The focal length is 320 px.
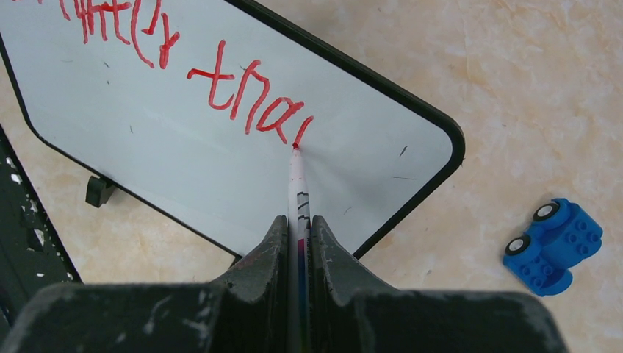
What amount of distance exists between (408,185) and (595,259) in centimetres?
32.1

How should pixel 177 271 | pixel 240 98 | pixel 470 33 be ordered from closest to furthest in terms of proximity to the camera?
pixel 240 98 < pixel 177 271 < pixel 470 33

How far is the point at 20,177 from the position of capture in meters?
0.304

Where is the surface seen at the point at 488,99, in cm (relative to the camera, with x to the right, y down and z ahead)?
(19.5, -8.7, 34.9)

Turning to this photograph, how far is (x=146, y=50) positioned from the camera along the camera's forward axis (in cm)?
18.0

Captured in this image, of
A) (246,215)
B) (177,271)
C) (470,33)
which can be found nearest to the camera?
(246,215)

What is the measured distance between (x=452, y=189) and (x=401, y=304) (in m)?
0.335

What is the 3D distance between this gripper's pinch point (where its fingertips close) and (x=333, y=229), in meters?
0.073

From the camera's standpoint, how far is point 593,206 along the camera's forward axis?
1.146ft

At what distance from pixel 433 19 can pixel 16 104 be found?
1.448ft

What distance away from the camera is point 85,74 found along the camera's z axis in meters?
0.211

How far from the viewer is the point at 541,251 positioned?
31.1 centimetres

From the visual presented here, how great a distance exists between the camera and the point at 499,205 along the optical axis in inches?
13.39

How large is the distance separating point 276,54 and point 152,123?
0.114m

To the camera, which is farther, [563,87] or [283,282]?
[563,87]

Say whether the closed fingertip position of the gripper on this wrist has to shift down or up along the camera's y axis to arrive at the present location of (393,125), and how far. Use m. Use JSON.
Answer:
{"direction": "up", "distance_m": 0.046}

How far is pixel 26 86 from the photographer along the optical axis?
0.243 metres

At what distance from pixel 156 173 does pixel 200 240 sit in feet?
0.295

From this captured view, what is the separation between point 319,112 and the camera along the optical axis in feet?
0.543

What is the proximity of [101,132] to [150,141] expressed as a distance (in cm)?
5.0

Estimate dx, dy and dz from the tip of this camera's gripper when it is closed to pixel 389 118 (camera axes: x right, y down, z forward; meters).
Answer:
(0.042, -0.050, 0.005)

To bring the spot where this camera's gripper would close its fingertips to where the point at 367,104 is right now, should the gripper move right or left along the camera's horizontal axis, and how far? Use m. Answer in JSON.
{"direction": "right", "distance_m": 0.031}

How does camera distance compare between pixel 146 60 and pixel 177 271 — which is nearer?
pixel 146 60

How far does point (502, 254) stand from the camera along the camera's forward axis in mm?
337

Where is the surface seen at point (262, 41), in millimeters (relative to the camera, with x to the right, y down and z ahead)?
(-23, -66, 152)

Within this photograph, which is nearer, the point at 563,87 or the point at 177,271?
the point at 177,271

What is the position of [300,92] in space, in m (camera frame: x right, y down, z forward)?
(-0.005, -0.044, 0.162)
